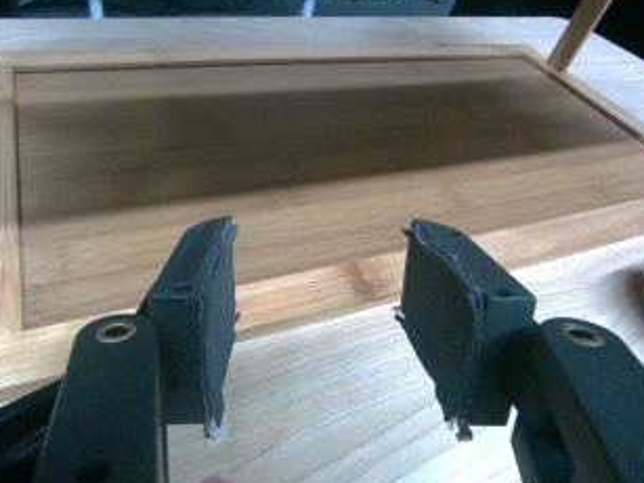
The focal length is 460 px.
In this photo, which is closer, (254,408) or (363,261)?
(254,408)

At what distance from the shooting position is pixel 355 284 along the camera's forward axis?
0.20 meters

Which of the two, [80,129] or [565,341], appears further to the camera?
[80,129]

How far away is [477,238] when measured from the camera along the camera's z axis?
0.794ft

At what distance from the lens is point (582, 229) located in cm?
26.8

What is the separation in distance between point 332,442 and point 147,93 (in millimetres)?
228

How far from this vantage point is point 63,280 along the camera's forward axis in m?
0.17

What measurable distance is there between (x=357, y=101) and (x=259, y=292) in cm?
18.6

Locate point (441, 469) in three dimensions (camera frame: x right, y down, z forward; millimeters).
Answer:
(42, 80, 164)

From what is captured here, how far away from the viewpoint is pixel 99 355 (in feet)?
0.20

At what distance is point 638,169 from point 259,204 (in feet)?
0.91

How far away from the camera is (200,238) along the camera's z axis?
0.308 ft

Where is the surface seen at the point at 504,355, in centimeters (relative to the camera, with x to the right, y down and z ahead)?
(3.1, 1.9, 8.0)

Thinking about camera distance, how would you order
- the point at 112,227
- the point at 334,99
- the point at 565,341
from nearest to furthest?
the point at 565,341 < the point at 112,227 < the point at 334,99

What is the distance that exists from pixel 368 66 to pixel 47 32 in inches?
9.44

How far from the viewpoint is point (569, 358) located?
67 mm

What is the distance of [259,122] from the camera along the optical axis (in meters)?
0.28

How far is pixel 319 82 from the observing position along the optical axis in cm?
32.9

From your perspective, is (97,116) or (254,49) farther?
(254,49)

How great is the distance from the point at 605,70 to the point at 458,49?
17.0 cm

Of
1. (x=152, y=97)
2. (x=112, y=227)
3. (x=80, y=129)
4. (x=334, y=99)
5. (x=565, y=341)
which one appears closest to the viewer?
(x=565, y=341)

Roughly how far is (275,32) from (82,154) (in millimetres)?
220

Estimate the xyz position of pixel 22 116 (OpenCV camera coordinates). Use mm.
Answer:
(-165, -69, 234)
